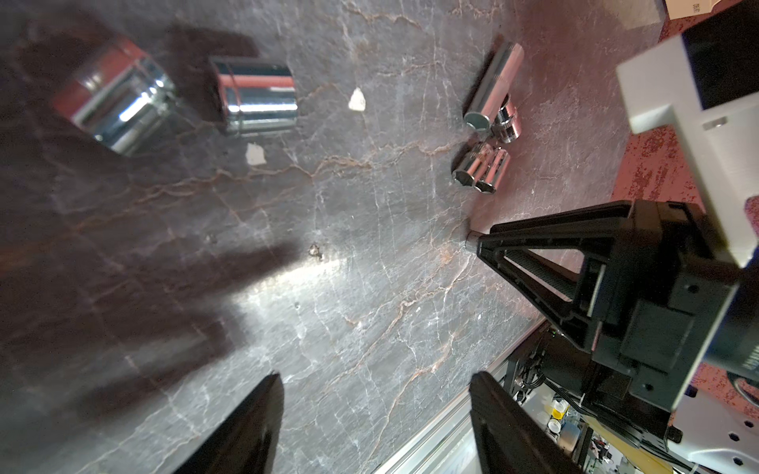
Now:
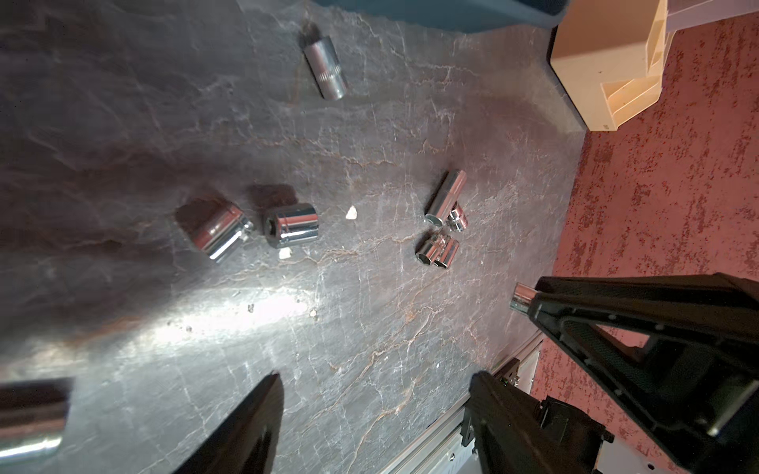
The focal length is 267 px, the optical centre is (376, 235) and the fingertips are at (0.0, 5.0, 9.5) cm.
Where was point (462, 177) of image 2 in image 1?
[517, 55]
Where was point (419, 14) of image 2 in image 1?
out of view
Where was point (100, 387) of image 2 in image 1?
out of view
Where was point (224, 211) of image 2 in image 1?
[107, 48]
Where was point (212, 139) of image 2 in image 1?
out of view
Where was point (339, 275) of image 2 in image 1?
[347, 197]
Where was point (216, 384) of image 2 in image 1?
[178, 348]
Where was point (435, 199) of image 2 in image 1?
[478, 91]
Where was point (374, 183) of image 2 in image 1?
[388, 55]
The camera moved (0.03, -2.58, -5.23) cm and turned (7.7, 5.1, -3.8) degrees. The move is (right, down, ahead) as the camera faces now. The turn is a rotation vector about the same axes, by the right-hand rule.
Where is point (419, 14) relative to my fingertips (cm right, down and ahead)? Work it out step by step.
Same point in image 1: out of view, so can't triangulate
Depth ≈ 14.3 cm
Right of the camera ≈ 2.3 cm
Down from the camera ≈ -11.1 cm
From the fingertips = (right, down, depth) - fingertips = (2.3, -11.1, 14.3) - (0.0, 5.0, 9.5) = (2.3, -16.1, 4.8) cm
Is that point where the fingertips would close? no
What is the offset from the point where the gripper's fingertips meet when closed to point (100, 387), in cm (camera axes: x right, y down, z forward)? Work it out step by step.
Same point in image 1: out of view, so can't triangulate
Depth ≈ 10.3 cm
Right of the camera ≈ -10.7 cm
Down from the camera ≈ 5.5 cm
From the fingertips = (right, down, depth) - fingertips = (-10.7, 5.5, 10.3) - (0.0, 5.0, 9.5) = (-10.7, 0.5, 0.8) cm
Is that point where the fingertips would close? no
